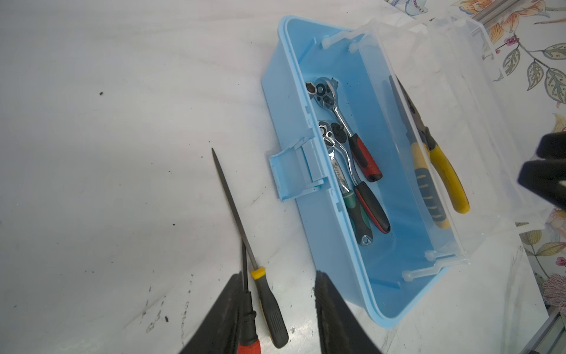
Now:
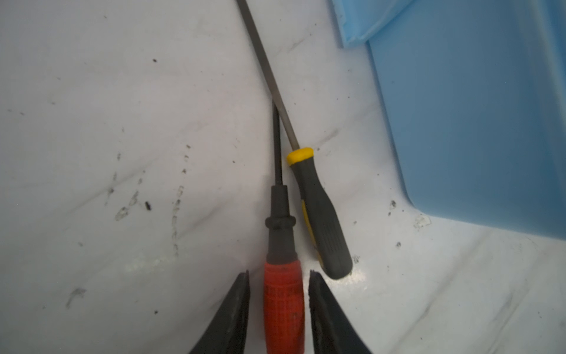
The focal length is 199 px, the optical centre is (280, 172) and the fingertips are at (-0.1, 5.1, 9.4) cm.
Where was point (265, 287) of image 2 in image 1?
out of view
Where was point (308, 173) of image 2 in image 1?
[263, 284]
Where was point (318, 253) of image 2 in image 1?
[269, 332]
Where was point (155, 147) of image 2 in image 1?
[172, 279]
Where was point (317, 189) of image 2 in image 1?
[268, 293]
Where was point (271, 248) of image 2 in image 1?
[242, 335]
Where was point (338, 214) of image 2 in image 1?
[280, 306]
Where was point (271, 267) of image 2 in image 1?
[242, 347]
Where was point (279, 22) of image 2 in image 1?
[245, 189]
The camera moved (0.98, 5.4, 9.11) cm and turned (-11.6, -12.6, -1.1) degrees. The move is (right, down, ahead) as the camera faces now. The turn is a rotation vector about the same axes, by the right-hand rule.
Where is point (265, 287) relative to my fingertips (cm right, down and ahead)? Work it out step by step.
In image 1: out of view, so can't triangulate
Estimated depth ≈ 9.0 cm
Right of the camera ≈ -0.7 cm
Down from the camera ≈ 4.9 cm
Offset = (right, down, depth) - fingertips = (-0.7, 4.9, 9.0) - (-0.1, 5.1, 9.4) = (-0.6, -0.2, -0.4) cm
Between the fingers? yes
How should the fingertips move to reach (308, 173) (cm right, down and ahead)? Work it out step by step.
In image 1: (263, 284)
Lens distortion: small, but non-square pixels can throw off triangulation
Estimated depth ≈ 9.5 cm
Right of the camera = (x - centre x) * depth / focal length = (308 - 280) * 9.5 / 199 = 1.3 cm
Down from the camera = (y - centre y) * depth / focal length = (173 - 172) * 9.5 / 199 = 0.0 cm
Offset = (right, down, depth) - fingertips = (1.3, 0.0, 9.5) - (-0.1, 5.1, 9.4) = (1.4, -5.1, 0.1) cm
Between the fingers? no
